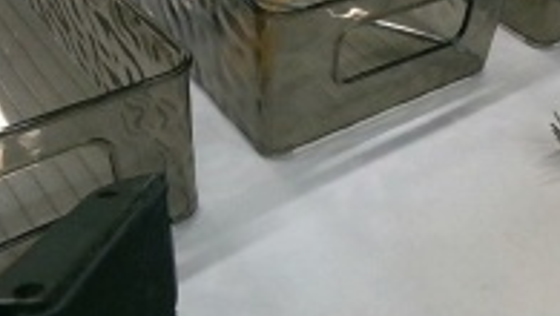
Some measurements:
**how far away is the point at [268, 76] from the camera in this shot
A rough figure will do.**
26 centimeters

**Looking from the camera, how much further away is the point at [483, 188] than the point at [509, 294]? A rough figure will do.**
4 centimeters

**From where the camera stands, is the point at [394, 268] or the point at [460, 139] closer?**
The point at [394, 268]

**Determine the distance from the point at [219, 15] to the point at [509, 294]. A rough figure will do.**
17 centimeters

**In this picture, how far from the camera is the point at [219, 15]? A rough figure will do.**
28 centimeters

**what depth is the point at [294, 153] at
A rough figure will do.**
30 centimeters

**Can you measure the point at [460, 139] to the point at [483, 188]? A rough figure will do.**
3 centimeters

